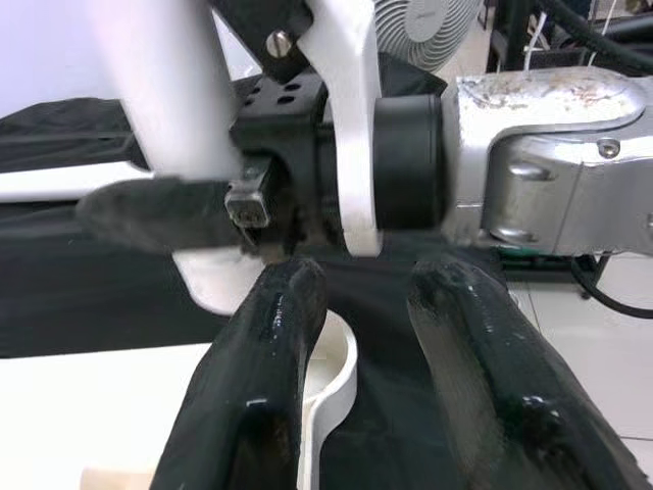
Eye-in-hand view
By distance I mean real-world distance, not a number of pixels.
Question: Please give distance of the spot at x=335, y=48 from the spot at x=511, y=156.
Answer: 0.059 m

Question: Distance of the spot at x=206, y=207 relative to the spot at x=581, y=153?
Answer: 0.110 m

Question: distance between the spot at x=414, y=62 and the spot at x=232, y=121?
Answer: 0.588 m

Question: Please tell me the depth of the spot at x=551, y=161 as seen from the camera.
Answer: 0.114 m

